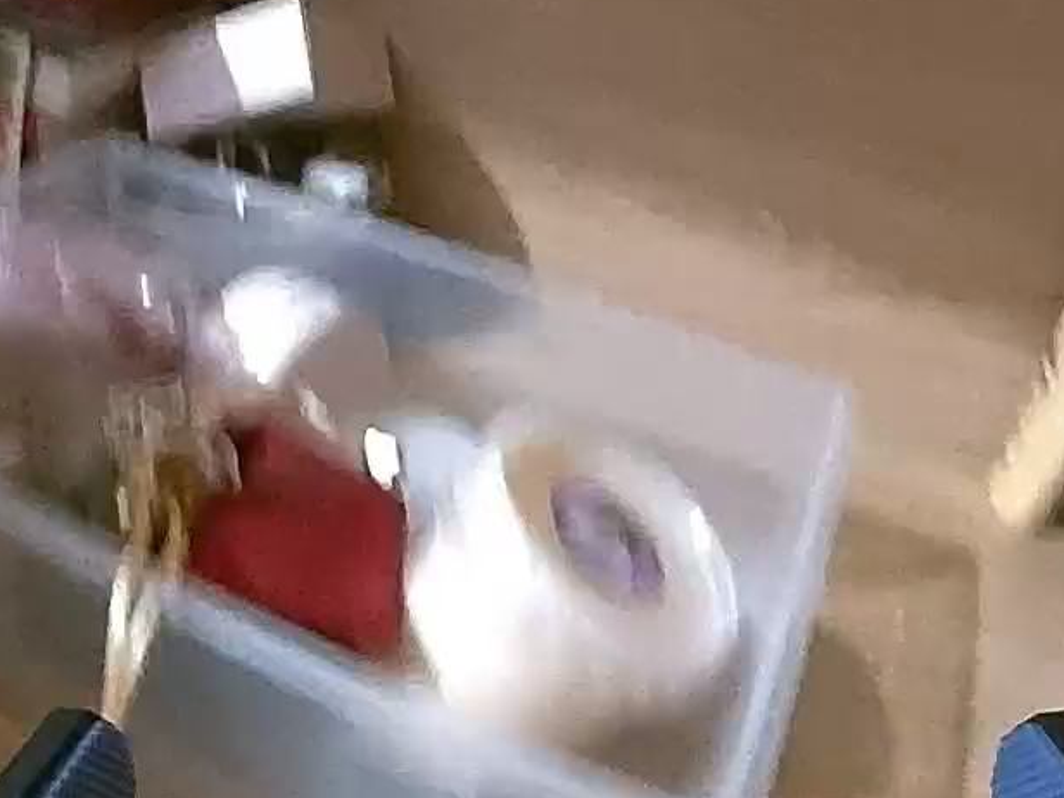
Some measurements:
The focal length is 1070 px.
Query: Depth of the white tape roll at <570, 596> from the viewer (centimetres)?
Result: The white tape roll at <570, 596> sits about 17.7 cm away.
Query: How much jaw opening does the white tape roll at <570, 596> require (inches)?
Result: Just about 2.3 in.
